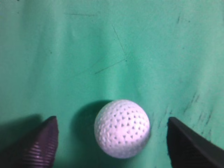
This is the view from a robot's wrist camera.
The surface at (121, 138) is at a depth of 11 cm.
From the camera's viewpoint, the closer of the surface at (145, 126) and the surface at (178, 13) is the surface at (145, 126).
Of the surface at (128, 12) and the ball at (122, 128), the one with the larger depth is the surface at (128, 12).
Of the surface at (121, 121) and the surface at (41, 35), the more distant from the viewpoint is the surface at (41, 35).
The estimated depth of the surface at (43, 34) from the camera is 14 cm.
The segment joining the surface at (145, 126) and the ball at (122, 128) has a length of 2 cm.
